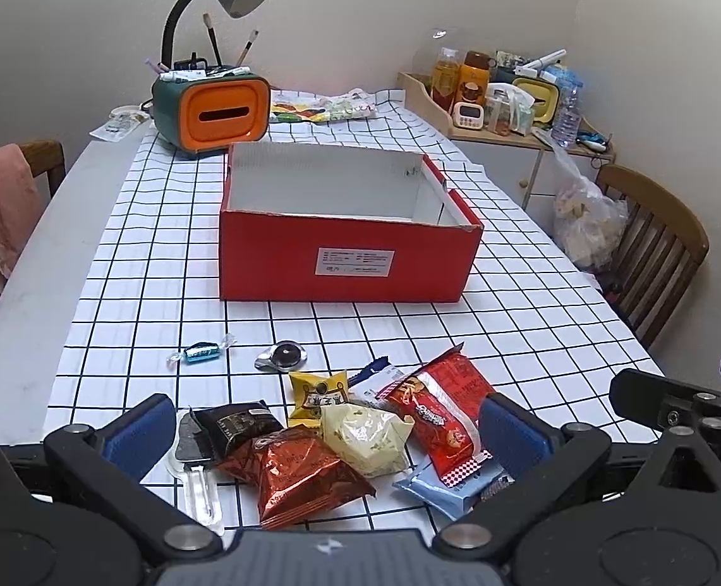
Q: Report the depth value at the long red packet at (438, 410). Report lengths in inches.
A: 14.5
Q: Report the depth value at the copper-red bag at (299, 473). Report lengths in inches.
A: 11.6
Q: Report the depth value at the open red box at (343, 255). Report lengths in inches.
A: 19.4
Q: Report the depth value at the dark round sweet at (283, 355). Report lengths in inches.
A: 17.6
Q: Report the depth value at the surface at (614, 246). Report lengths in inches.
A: 46.3
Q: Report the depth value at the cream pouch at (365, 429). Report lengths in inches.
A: 13.4
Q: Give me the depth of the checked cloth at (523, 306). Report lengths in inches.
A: 23.2
